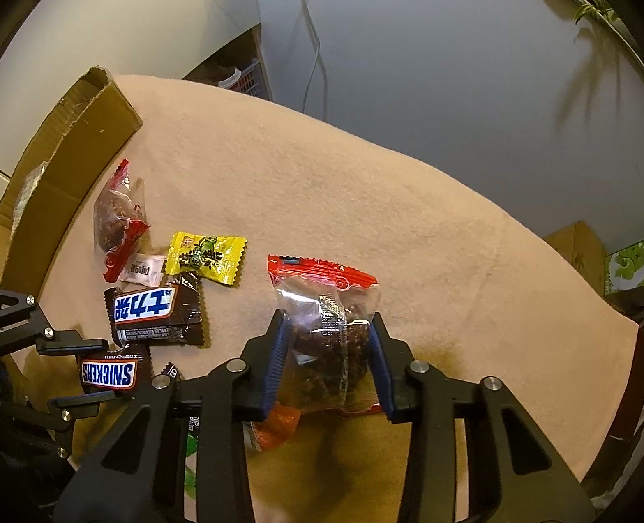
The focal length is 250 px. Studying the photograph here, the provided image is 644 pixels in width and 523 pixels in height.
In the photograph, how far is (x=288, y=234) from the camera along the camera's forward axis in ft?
0.417

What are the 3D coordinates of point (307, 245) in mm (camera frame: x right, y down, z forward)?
(-7, -8, 125)

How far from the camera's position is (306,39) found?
42.0cm

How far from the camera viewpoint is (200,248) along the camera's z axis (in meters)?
0.125

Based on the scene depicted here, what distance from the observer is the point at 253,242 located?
0.128m

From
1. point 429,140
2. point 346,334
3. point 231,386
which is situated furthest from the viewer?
point 429,140

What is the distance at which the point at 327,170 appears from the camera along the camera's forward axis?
0.135m

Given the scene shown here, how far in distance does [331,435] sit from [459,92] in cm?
56.4

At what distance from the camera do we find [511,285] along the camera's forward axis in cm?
11.1

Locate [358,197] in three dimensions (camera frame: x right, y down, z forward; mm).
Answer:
(19, -33, 130)

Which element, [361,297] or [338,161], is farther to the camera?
[338,161]

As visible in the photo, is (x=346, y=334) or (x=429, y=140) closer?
(x=346, y=334)

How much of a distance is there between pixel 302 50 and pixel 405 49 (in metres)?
0.265

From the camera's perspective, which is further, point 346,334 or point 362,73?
point 362,73

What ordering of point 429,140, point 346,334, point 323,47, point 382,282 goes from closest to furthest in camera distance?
point 346,334 < point 382,282 < point 323,47 < point 429,140

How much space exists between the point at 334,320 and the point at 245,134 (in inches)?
5.08

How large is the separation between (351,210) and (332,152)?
0.129 ft

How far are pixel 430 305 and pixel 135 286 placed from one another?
169 mm

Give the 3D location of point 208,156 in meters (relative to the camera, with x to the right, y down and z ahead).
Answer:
(-0.075, -0.068, 0.144)

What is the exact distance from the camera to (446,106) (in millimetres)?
416

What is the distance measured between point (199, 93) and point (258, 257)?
0.166m

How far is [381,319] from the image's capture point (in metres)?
0.105

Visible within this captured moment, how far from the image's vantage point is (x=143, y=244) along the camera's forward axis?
133 mm
